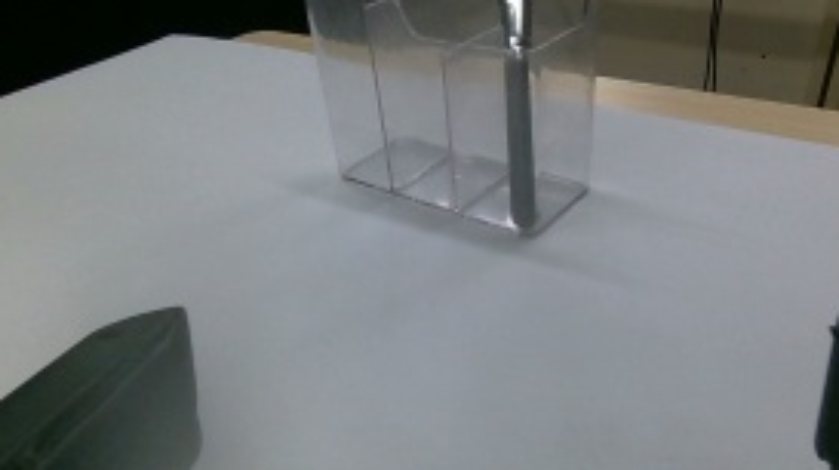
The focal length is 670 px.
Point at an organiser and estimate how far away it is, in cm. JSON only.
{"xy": [450, 90], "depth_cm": 28.3}
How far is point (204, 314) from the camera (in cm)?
27.9
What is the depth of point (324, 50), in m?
0.321
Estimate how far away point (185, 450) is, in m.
0.083
